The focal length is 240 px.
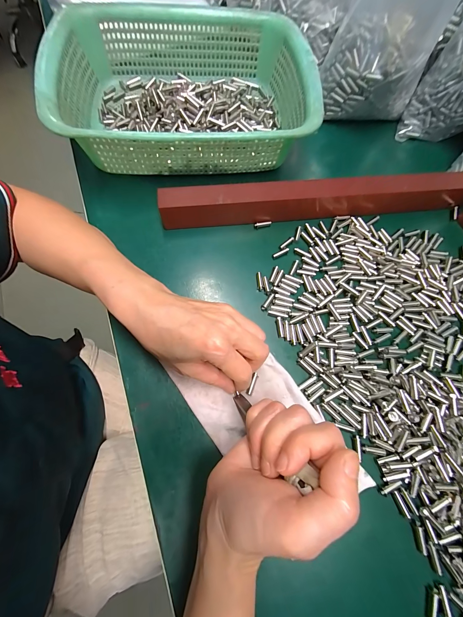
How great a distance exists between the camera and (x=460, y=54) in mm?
293

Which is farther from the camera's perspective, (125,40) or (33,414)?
(125,40)

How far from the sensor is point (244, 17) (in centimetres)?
31.1

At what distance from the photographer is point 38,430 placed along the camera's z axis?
197 millimetres

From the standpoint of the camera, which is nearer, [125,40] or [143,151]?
[143,151]

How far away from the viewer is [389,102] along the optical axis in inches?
12.89

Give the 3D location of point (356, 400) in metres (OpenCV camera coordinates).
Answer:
(0.118, 0.086, 0.229)

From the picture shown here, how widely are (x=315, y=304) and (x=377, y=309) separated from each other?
0.068 m

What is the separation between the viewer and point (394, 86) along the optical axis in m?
0.305

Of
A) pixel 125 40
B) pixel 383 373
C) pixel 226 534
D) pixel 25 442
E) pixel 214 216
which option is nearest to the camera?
pixel 226 534

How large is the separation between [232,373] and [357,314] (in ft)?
0.520

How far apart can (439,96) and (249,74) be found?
0.261m

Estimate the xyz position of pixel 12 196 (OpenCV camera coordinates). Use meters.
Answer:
(-0.213, -0.109, 0.235)

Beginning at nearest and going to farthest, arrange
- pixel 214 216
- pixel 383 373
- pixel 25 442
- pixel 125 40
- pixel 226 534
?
pixel 226 534 < pixel 25 442 < pixel 383 373 < pixel 214 216 < pixel 125 40

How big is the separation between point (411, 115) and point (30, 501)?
0.604 metres

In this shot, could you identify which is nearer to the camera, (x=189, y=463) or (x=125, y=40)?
(x=189, y=463)

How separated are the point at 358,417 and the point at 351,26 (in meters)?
0.452

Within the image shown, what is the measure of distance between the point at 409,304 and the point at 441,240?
0.104 meters

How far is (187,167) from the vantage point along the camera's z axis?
0.293m

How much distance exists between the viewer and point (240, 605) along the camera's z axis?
0.130 meters

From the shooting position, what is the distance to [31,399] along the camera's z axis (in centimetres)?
19.7

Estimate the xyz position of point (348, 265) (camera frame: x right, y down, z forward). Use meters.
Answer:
(0.135, -0.050, 0.280)

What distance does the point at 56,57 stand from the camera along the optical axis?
0.258 meters
